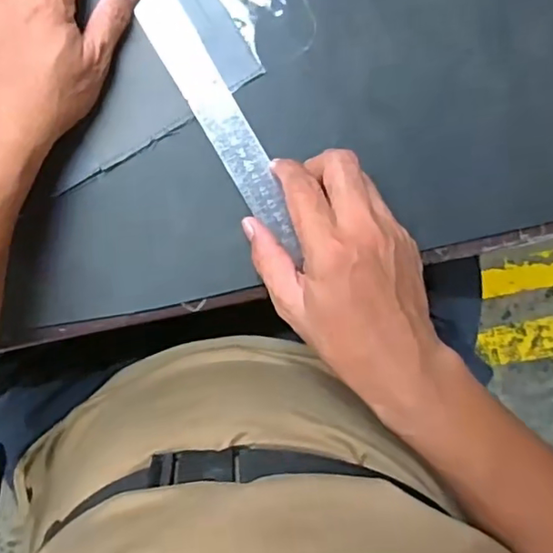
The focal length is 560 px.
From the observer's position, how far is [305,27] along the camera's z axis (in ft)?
1.177

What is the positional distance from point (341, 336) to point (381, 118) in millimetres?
149

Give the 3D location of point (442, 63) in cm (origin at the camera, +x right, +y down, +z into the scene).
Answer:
(10.9, -14.5, 37.1)

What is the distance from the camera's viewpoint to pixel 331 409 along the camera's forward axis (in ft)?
1.246

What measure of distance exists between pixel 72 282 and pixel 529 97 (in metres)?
0.334

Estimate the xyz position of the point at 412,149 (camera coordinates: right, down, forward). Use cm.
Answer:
(8.8, -8.7, 37.6)

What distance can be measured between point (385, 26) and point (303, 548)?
309 millimetres

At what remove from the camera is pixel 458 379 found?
0.346 metres

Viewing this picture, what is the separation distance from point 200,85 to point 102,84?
0.065m

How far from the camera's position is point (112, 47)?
0.340 metres

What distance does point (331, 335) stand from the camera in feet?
1.069

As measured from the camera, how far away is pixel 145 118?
365 millimetres

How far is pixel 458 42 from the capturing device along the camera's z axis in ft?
1.217

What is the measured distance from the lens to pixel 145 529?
0.301m

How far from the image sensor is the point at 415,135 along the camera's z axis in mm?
374

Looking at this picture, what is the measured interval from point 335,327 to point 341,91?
0.514ft

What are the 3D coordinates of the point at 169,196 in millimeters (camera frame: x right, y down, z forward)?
(-76, -58, 380)
